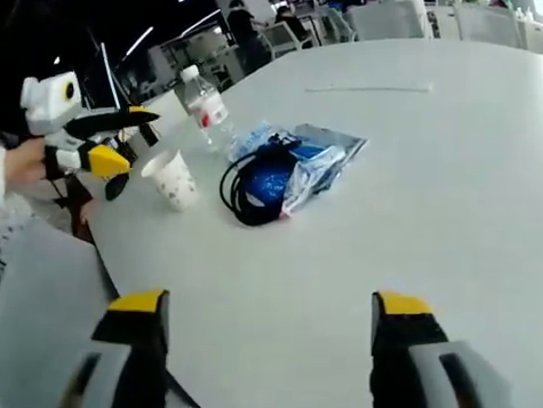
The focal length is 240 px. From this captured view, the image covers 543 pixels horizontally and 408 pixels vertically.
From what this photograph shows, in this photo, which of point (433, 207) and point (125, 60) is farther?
point (125, 60)

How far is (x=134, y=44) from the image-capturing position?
3947 millimetres

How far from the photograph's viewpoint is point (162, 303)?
3.62 inches

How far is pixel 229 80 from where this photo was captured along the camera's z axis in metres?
4.206

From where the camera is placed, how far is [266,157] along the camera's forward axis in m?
0.322

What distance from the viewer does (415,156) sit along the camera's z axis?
0.259 meters

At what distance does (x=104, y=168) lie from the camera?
194 mm

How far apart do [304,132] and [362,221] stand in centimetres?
19.5

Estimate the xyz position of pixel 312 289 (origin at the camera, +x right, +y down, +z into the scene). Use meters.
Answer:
(0.036, 0.075, 0.199)

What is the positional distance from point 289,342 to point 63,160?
0.277 m

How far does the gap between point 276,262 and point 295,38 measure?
2.924m

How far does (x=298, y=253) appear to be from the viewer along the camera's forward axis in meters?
0.231

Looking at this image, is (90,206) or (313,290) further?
(90,206)

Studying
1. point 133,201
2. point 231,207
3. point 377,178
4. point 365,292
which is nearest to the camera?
point 365,292

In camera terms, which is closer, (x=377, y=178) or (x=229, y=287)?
(x=229, y=287)

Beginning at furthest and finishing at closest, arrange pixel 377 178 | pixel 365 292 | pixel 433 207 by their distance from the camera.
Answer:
pixel 377 178 → pixel 433 207 → pixel 365 292

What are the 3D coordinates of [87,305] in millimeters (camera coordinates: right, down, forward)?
(-270, 157, 254)

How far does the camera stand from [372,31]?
3.748 ft

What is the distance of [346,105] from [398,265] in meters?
0.337

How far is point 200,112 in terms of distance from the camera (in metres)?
0.386

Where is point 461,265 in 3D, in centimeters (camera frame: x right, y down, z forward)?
(16.0, 5.5, 15.1)

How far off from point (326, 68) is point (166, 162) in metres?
0.574

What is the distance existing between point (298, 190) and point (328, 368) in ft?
0.591
